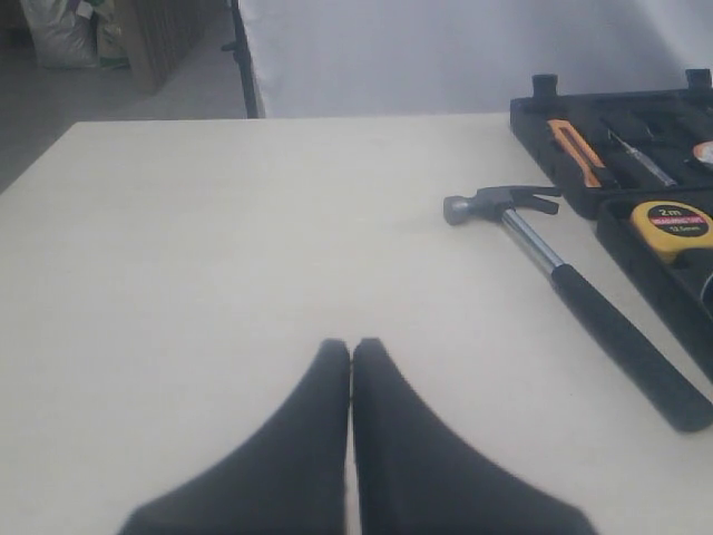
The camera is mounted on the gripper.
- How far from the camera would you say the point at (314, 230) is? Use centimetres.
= 43.8
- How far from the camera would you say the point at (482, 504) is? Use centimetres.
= 5.7
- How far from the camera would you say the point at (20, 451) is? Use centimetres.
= 27.7
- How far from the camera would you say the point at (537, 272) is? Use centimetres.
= 38.9
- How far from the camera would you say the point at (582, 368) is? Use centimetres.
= 31.6
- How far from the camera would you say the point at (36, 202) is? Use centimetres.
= 48.0
